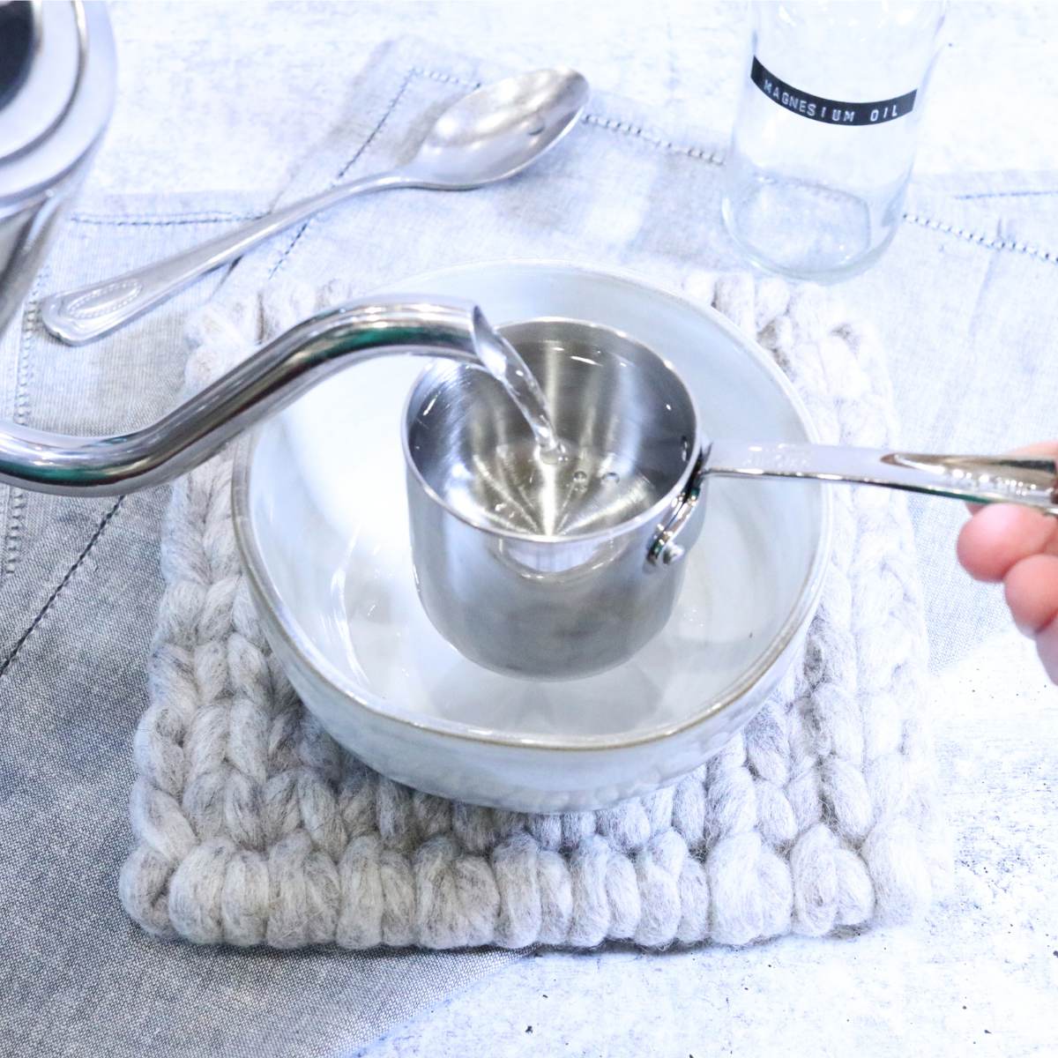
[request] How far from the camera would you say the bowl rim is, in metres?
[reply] 0.491 m
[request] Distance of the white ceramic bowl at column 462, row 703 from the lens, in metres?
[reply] 0.564 m
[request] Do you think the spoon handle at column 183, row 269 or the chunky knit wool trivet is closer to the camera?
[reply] the chunky knit wool trivet
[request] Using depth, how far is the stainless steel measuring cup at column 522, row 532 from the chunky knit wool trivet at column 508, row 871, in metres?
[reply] 0.088 m
